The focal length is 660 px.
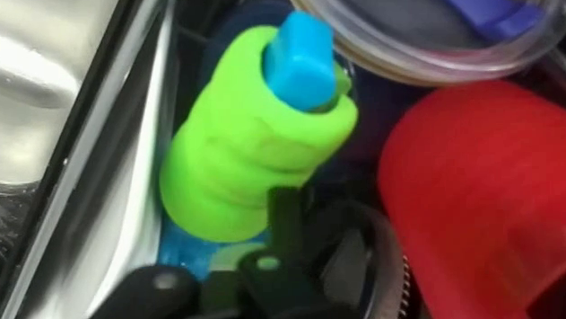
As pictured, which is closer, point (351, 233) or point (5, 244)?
point (351, 233)

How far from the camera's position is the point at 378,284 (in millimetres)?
226

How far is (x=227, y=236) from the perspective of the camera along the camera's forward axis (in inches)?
6.88

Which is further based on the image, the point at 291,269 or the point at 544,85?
the point at 544,85

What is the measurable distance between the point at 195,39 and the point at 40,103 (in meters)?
0.323

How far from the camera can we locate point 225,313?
0.117 m

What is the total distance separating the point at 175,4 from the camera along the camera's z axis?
211 mm

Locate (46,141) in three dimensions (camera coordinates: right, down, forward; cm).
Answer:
(-17.4, -1.3, 48.5)

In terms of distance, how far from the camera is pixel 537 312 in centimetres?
13.5

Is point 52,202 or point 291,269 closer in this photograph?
point 291,269

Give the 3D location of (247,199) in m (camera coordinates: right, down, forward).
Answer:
(-0.009, 0.010, 0.164)

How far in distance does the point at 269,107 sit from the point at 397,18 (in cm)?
4.4

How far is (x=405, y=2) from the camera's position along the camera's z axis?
169 millimetres

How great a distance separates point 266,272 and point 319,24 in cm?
6.4

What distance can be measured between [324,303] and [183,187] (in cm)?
7.5

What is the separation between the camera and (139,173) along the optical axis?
0.160 metres

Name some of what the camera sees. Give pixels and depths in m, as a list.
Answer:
- round plastic pink cup (502, 190): 0.152 m

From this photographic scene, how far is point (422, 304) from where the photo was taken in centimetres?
22.6
